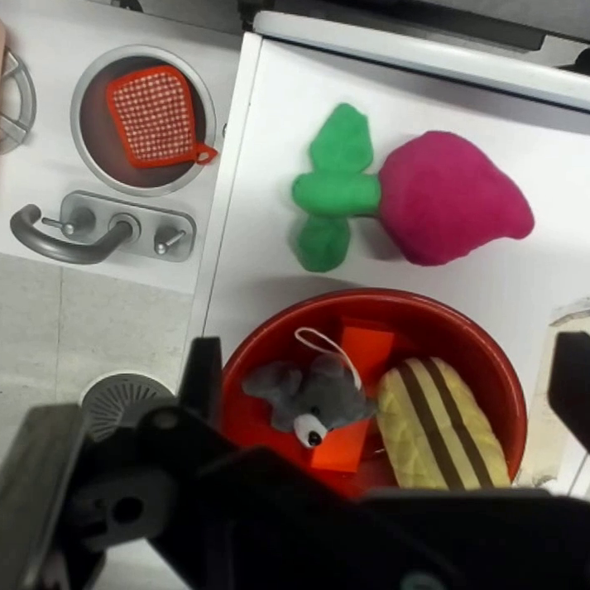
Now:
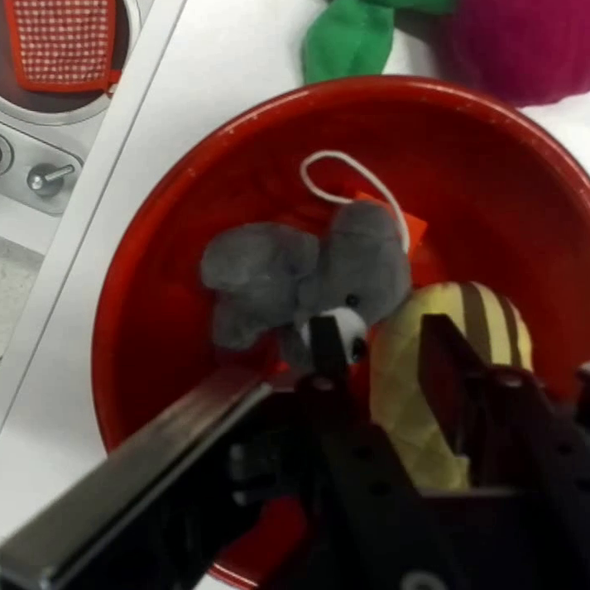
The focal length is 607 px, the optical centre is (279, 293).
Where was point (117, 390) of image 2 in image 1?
hidden
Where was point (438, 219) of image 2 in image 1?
[401, 329]
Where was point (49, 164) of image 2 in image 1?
[166, 226]
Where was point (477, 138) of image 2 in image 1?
[398, 305]
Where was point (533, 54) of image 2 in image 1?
[425, 248]
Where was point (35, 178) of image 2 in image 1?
[159, 245]
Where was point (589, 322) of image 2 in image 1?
[497, 391]
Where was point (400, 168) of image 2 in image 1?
[365, 313]
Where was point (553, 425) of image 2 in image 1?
on the gripper
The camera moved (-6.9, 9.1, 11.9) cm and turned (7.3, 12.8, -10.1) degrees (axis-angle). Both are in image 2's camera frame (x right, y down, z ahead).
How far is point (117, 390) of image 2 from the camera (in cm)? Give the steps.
Match in image 1: hidden, so can't triangulate
Estimated depth ~ 16.9 cm
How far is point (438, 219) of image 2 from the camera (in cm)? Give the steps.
Match in image 1: (401, 329)
Lens distortion: small
With the camera's turn undone = (401, 329) rotated by (-7.3, -12.8, 10.1) degrees = (250, 415)
Disparity in y = 415 - 219 = 196 px
Pixels from centre = 415 - 293 = 122 px
Depth = (focal length * move down - pixels from centre * move ahead) / disparity = (607 * 9.1 - 122 * 11.9) / 196 = (5523.7 - 1451.8) / 196 = 4071.9 / 196 = 20.8 cm
